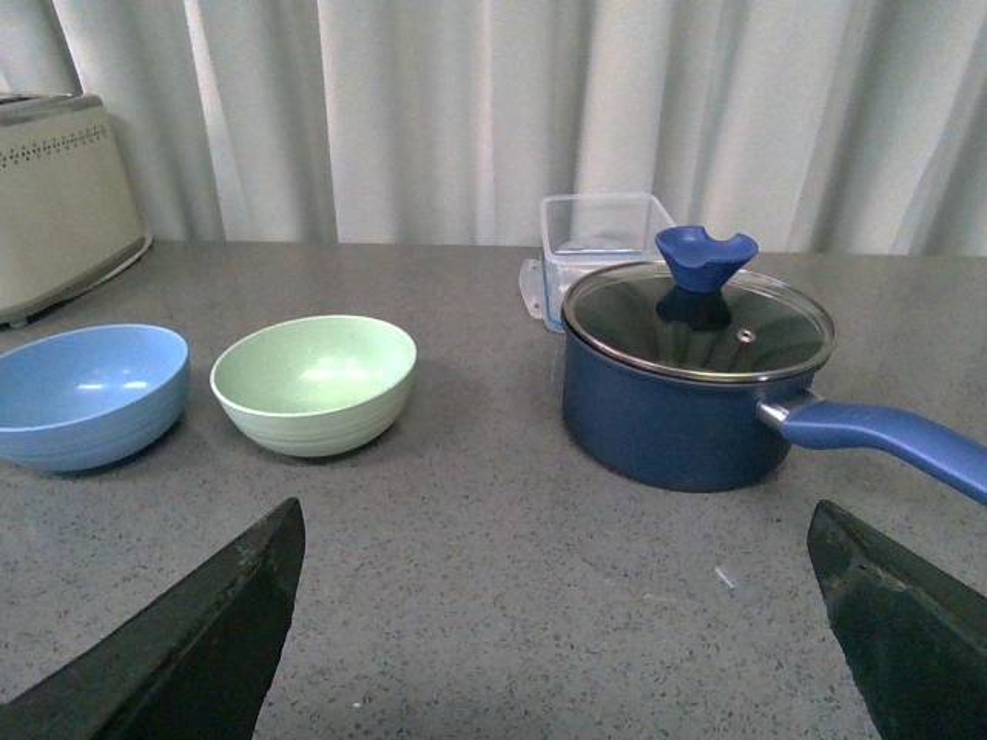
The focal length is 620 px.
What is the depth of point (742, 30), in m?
0.65
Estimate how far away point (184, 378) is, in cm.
40.9
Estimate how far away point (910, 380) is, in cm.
49.7
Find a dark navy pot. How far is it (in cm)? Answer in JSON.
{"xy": [699, 378], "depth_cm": 32.7}
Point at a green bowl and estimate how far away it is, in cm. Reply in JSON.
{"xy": [316, 384], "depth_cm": 46.7}
